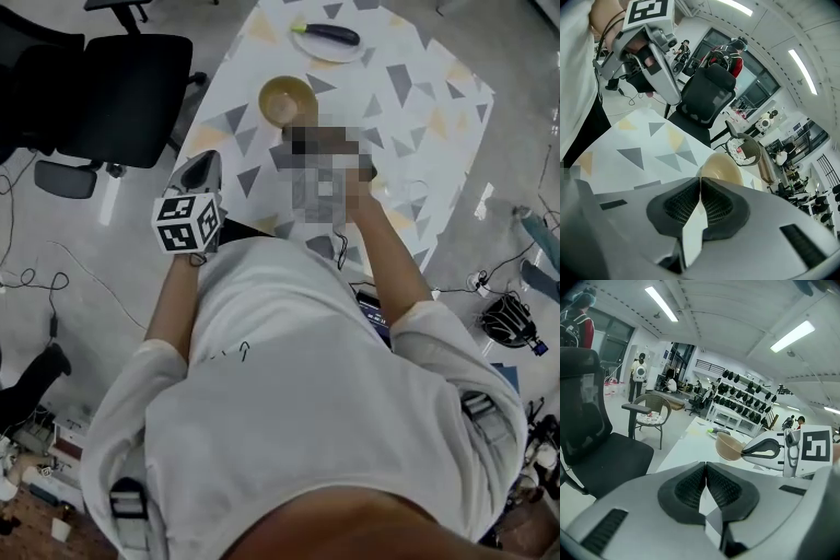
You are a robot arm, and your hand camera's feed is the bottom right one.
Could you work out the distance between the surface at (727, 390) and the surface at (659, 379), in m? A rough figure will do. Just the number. 3.4
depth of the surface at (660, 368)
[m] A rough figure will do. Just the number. 3.7
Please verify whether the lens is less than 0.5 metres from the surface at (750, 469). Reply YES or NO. YES
